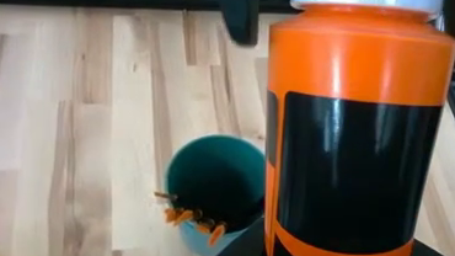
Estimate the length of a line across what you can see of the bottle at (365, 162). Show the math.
Physical span: about 3.0 cm
Endpoints: (267, 160), (428, 164)
Span in the image = sqrt((428 - 267)^2 + (164 - 160)^2) = 161 px
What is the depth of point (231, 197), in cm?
37.0
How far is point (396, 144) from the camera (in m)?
0.066
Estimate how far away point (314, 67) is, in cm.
6.4
